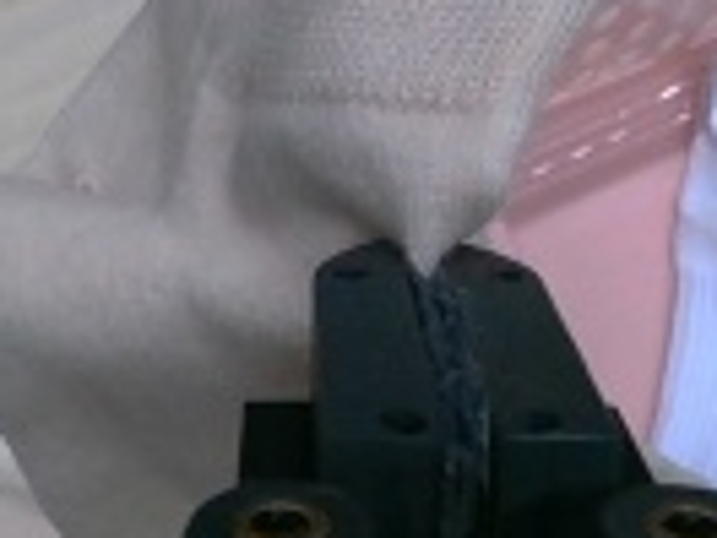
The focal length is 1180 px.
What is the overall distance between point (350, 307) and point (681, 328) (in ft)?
0.824

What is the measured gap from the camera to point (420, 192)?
0.120 meters

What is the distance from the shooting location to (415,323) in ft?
0.327

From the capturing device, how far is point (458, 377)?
0.313 feet

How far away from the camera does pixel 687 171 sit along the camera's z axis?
352 mm

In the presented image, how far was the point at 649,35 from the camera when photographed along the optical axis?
341mm

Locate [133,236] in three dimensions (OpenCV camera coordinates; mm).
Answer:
(-29, -4, 152)

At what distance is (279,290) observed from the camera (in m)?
0.141

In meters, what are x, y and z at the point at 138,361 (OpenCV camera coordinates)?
(-0.030, 0.013, 0.159)

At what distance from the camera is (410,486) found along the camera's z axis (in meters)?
0.083

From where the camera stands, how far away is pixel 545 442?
0.082 meters

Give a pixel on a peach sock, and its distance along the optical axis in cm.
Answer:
(181,214), 14.9 cm
